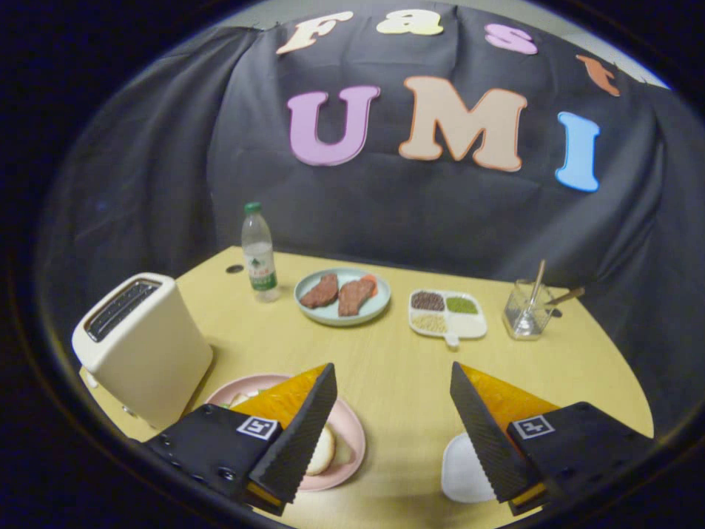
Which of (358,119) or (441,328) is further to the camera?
(358,119)

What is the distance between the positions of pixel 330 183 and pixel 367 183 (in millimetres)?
116

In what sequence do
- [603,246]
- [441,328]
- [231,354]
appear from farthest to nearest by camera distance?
[603,246] → [441,328] → [231,354]

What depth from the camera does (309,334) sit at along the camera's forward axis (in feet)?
1.410

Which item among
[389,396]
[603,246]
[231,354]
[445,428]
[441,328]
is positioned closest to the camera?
[445,428]

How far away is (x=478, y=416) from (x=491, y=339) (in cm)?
40.8

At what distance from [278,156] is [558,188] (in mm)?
887

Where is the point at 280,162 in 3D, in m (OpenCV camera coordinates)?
(-0.255, -0.382, 0.717)

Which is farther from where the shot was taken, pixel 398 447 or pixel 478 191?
pixel 478 191

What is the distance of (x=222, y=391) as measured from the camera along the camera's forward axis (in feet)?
0.826

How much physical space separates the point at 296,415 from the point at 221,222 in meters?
0.970

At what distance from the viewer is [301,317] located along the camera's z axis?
0.480 metres

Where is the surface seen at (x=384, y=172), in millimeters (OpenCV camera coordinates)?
(81, -304, 652)

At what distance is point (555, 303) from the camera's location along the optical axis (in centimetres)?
33.7

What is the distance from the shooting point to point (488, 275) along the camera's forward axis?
69.3 centimetres

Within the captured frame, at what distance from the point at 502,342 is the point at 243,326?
0.519 m

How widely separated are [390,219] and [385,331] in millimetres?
406

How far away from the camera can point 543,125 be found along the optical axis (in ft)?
1.384

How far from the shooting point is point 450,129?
1.753 ft

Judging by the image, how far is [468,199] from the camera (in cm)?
61.2

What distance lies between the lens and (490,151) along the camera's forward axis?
52.6 cm

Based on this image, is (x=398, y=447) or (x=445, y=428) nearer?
(x=398, y=447)

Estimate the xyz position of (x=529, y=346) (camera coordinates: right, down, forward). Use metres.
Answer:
(0.348, 0.193, 0.367)
